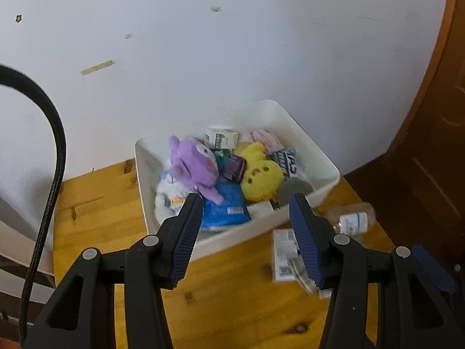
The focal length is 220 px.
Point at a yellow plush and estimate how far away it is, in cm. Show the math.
Position in the image: (261, 180)
Edge pixels: (244, 172), (282, 171)
Apparent size = √((282 - 244)² + (172 - 171)²) = 38 px
Real size ≈ 6.1 cm
Depth = focal length · real size / apparent size = 220 · 6.1 / 38 = 35.3 cm
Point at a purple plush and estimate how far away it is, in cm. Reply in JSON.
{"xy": [193, 163], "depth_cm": 30.6}
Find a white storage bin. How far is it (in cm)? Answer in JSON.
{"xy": [252, 114], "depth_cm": 44.3}
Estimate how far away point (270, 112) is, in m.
0.447
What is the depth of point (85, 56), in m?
0.273
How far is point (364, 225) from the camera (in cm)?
28.7
